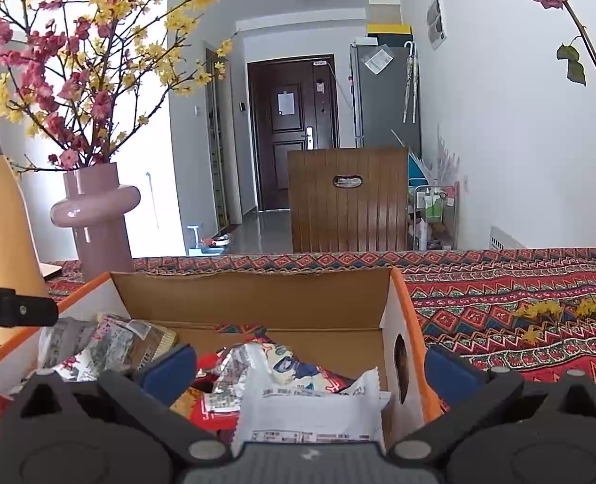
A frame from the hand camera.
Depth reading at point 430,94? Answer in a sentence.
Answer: Point 430,94 appears at a camera distance of 231.0 centimeters.
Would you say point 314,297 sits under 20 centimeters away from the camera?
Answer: no
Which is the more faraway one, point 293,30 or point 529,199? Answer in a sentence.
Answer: Of point 293,30 and point 529,199, the one sitting further away is point 293,30.
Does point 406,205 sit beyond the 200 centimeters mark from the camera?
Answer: no
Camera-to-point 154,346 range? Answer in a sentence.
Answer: From the viewpoint of this photo, point 154,346 is 30.4 centimeters away.
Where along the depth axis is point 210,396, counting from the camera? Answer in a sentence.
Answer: Point 210,396 has a depth from the camera of 18.2 centimeters.
